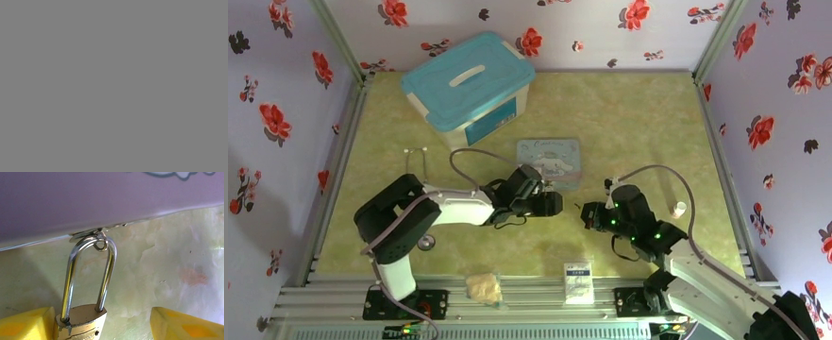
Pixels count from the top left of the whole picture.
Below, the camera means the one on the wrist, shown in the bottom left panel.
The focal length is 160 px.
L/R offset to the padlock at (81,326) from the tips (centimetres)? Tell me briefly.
Maybe 1.1 cm to the left.

